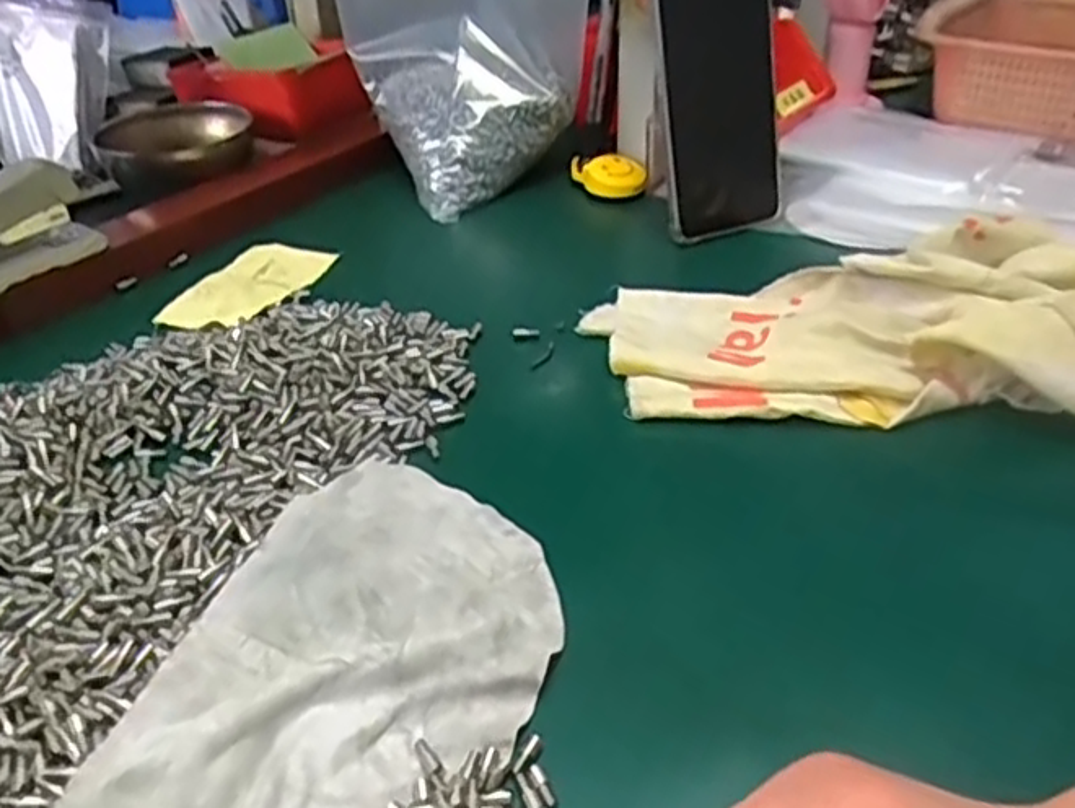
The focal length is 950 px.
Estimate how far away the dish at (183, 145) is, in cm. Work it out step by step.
Edge pixels: (95, 154), (252, 123)
True size ≈ 11.6 cm
Apparent size = √((252 − 95)² + (154 − 123)²) = 160 px
Distance from the camera = focal length × true size ÷ apparent size = 950 × 11.6 ÷ 160 = 68.9 cm
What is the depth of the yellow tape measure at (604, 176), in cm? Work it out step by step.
Edge pixels: (570, 176), (647, 176)
True size ≈ 5.4 cm
Apparent size = 647 − 570 = 77 px
Distance from the camera = focal length × true size ÷ apparent size = 950 × 5.4 ÷ 77 = 66.6 cm
